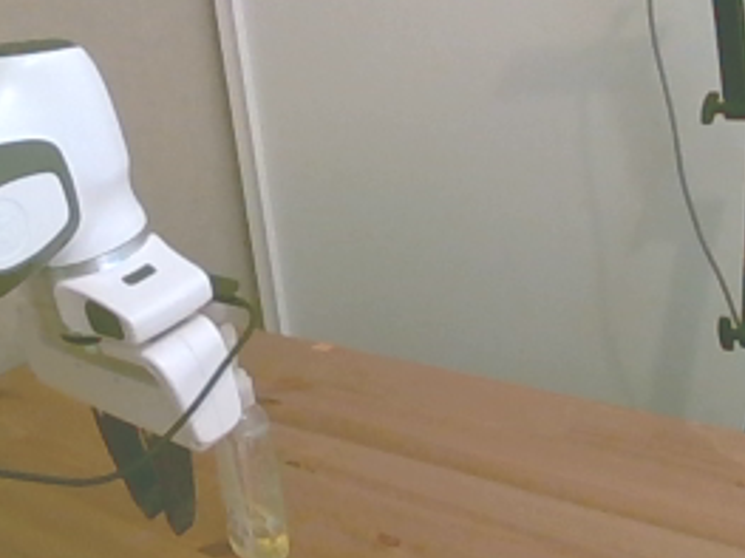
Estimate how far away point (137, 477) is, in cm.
78.7
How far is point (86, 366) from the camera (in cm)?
74.5
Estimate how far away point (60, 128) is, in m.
0.649
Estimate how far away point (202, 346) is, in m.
0.672
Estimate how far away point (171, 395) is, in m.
0.675
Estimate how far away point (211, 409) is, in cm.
67.4
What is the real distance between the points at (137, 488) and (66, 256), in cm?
20.8
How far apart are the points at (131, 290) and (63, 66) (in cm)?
13.8
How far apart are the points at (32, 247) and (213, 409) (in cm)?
15.0
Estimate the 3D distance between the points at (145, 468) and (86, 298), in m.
0.182
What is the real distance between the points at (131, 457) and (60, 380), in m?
0.073
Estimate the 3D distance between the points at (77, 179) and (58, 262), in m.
0.054
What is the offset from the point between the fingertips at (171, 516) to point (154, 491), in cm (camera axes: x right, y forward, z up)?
-1.3, 1.1, 1.5
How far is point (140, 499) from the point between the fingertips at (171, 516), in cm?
2.5
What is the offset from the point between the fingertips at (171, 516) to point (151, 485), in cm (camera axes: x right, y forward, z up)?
-1.5, 0.8, 2.0
